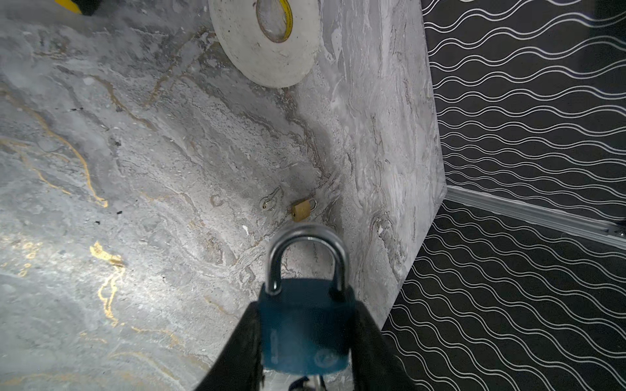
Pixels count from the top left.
1. With y growing downward, would a filter keeping objects whose y is greater than the y of the white tape roll keep the silver shackle? Return JSON.
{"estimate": "yes"}
2. Plotting raw top-origin pixel (x, y) centers on a standard y-up chart, which point sits nearer the chart's top, the blue padlock or the white tape roll? Return JSON.
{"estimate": "the blue padlock"}
3. Suppose both were swapped for identical balls at the same spots. Which ball would appear tinier, the silver shackle or the white tape roll? Return JSON.
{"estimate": "the white tape roll"}
4. In a nearest-first ordering of the silver shackle and the white tape roll by distance from the camera, would placing the white tape roll second be correct or wrong? Return JSON.
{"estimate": "correct"}
